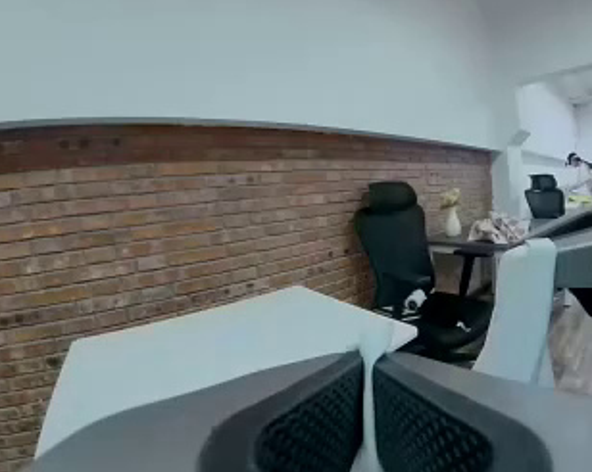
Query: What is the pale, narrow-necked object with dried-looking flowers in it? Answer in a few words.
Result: A vase
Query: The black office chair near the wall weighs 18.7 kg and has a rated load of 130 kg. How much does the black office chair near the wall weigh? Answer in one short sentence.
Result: The chair weighs 18.7 kg.
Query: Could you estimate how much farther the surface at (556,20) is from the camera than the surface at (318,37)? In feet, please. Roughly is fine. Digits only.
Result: 1
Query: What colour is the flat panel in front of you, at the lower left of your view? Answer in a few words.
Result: White
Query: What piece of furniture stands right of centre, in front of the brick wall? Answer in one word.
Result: Chair
